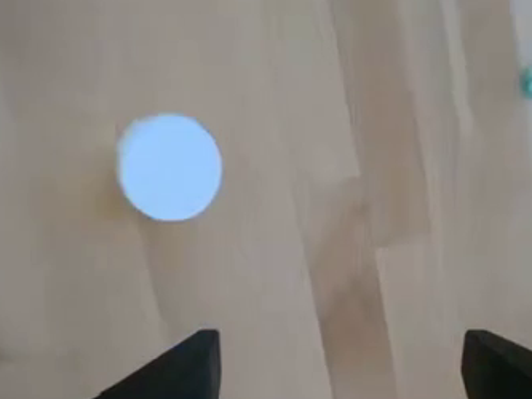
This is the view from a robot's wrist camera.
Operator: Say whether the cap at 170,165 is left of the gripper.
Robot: yes
